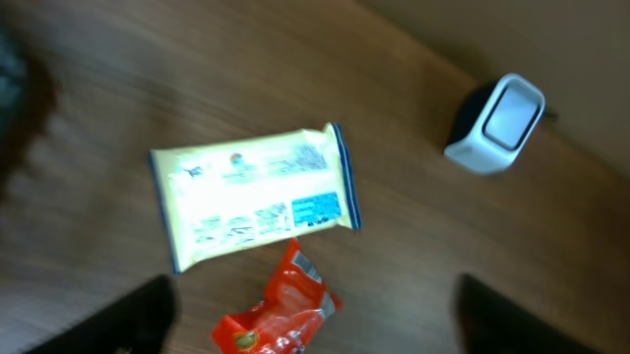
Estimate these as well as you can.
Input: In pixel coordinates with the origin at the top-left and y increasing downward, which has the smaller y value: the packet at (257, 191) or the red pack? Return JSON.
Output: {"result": "the packet"}
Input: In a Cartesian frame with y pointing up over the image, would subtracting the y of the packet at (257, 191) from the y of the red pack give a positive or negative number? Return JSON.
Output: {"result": "negative"}
